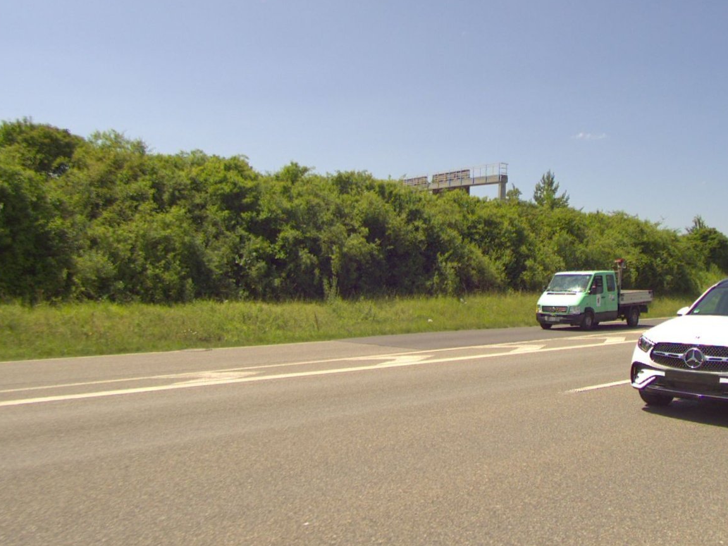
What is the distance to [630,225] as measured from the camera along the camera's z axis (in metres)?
45.3

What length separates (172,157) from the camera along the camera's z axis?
27517 millimetres

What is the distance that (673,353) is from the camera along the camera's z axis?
23.9 feet

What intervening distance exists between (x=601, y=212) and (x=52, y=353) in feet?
130

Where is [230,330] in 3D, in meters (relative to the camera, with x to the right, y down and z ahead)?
(-3.99, 1.67, 19.03)

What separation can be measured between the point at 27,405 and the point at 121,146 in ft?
65.6

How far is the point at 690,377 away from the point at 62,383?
8.61m

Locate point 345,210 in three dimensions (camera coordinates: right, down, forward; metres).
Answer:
(-0.82, -2.67, 28.04)

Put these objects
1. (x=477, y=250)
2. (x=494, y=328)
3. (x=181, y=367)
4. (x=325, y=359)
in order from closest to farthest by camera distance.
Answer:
(x=181, y=367), (x=325, y=359), (x=494, y=328), (x=477, y=250)

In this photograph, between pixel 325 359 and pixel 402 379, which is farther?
pixel 325 359

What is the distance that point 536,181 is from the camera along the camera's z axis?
1859 inches

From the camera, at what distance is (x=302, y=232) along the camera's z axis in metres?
25.3

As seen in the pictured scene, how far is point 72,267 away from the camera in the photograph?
19553mm

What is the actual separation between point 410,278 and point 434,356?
16334mm

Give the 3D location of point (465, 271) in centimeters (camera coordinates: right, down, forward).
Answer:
(516, -6, 3173)

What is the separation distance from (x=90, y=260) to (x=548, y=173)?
119ft

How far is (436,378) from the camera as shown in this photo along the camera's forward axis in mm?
9883

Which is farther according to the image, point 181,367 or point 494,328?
point 494,328

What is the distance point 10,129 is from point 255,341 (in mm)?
14807

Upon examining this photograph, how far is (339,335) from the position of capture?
18338mm

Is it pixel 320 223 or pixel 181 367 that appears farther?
pixel 320 223

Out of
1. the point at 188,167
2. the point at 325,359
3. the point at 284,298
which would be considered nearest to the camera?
the point at 325,359

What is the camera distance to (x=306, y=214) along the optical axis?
25756 mm
